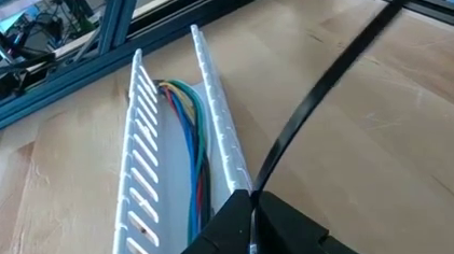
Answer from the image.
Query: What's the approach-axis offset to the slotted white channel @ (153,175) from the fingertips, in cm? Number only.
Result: 10
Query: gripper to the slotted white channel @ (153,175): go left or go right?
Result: left
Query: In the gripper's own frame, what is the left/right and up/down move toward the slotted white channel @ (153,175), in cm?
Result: left: 5 / down: 4
